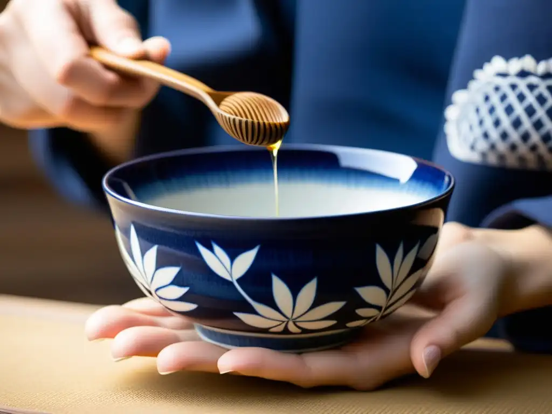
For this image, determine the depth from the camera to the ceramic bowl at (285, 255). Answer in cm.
40.7 cm.
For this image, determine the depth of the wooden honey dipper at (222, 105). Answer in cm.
51.1 cm.
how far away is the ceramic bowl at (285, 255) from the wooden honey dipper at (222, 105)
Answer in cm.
12.7 cm.
